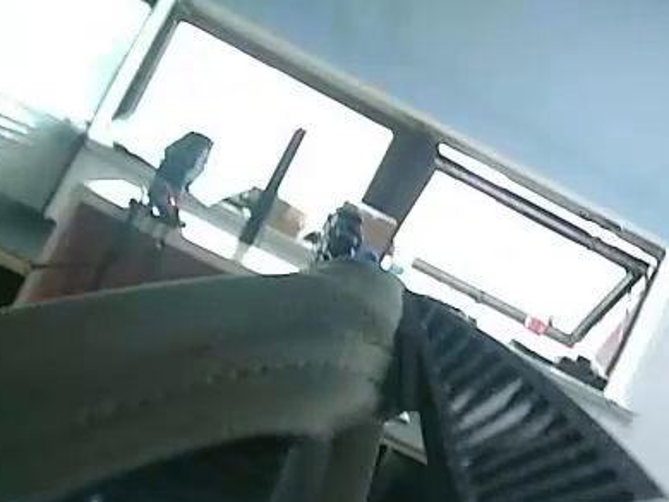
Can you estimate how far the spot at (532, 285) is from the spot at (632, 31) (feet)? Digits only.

3.0

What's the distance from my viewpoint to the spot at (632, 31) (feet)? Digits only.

7.8

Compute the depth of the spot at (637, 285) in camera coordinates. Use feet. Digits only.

8.4

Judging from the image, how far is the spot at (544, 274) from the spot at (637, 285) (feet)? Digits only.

1.1

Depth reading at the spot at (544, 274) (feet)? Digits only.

8.3

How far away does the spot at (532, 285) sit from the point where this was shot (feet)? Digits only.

8.3

